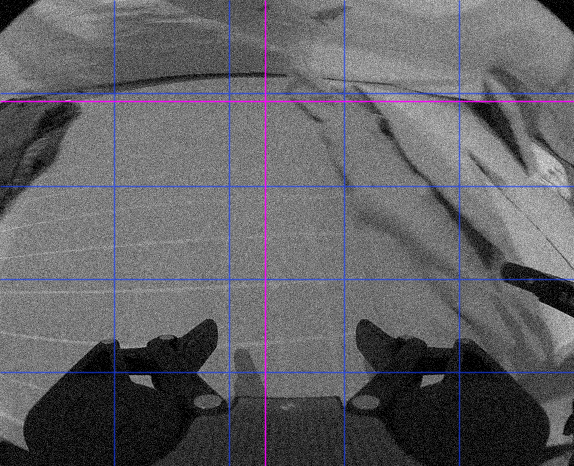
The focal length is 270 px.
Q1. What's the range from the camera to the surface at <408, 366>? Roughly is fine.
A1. 0.08 m

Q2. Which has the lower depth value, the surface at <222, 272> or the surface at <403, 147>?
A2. the surface at <222, 272>

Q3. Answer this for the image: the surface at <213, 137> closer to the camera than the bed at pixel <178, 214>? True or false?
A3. false

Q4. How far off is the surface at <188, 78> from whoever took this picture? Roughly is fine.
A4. 0.42 m

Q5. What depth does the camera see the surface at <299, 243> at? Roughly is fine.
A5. 0.24 m

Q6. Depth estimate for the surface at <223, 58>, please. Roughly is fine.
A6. 0.39 m

